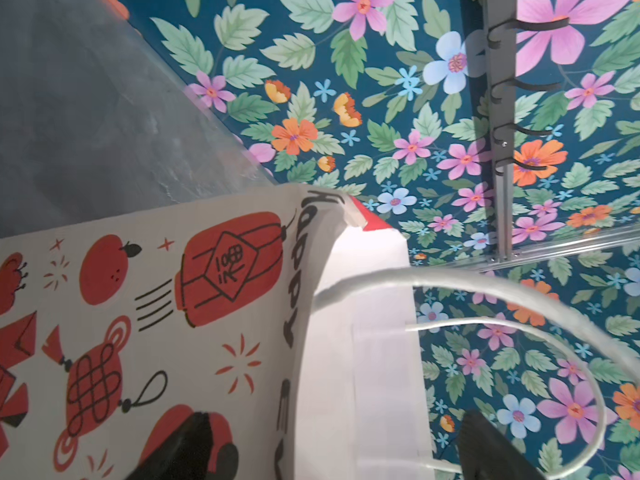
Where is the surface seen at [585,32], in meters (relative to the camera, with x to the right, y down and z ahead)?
(0.338, -0.245, 0.380)

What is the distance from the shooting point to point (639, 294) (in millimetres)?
689

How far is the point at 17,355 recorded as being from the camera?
0.170 m

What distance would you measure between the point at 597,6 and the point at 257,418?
53.8 centimetres

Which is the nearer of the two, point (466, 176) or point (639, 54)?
point (639, 54)

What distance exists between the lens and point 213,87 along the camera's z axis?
18.50 inches

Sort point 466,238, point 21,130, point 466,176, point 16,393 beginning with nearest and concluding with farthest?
1. point 16,393
2. point 21,130
3. point 466,176
4. point 466,238

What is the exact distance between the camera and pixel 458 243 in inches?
32.50

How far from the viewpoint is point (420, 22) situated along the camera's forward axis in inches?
15.49

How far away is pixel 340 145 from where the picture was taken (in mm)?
559

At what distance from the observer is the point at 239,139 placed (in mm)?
543

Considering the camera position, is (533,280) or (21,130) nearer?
(21,130)

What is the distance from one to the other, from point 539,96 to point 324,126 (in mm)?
335

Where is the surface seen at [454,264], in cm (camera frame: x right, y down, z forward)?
(40.7, 7.0, 90.3)

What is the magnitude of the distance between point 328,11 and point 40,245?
374 mm

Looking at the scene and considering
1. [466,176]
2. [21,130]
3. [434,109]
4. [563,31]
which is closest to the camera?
[21,130]

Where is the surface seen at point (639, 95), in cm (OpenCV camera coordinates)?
(48.3, -20.4, 44.2)

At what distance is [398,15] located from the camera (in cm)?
38.9

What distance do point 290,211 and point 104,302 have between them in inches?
4.00

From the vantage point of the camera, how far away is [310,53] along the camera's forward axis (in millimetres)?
432

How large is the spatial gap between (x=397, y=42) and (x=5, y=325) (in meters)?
0.466

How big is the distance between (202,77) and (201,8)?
8.4 cm
